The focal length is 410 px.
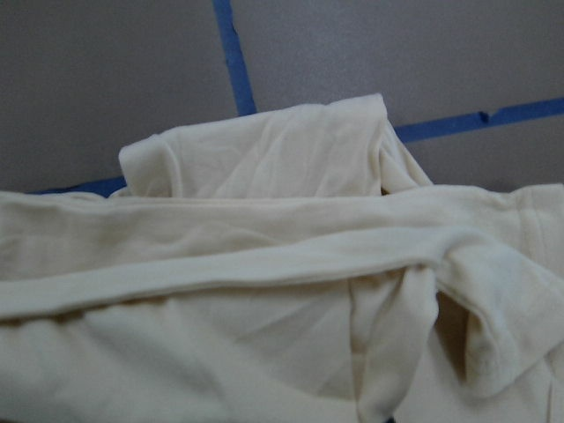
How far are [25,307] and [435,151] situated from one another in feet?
0.68

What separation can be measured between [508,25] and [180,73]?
19.7cm

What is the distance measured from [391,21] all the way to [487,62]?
61 millimetres

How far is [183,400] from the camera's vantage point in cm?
15.7

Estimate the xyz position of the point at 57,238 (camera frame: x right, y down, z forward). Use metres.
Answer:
(-0.101, 0.013, 0.183)

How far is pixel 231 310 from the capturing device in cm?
16.5

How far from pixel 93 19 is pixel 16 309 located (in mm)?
162

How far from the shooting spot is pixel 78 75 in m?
0.22

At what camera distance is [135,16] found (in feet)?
0.76

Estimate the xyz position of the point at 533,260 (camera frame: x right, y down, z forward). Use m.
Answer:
(0.118, 0.024, 0.192)

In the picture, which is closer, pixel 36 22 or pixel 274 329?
pixel 274 329

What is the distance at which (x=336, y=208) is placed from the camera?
18.7 cm

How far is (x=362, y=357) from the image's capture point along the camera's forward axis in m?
0.17

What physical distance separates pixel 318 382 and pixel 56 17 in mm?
238

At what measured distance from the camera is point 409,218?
190mm

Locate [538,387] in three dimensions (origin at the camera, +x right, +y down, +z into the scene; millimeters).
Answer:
(113, 79, 180)

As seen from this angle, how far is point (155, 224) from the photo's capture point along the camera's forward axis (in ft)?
0.60

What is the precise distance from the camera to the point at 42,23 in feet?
0.75

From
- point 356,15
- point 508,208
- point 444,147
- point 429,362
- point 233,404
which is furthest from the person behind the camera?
point 356,15

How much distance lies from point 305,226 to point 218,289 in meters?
0.05

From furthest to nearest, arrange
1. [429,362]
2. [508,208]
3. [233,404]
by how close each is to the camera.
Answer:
[508,208], [429,362], [233,404]

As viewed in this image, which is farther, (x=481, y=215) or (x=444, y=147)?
(x=444, y=147)

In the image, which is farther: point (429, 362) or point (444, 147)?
point (444, 147)
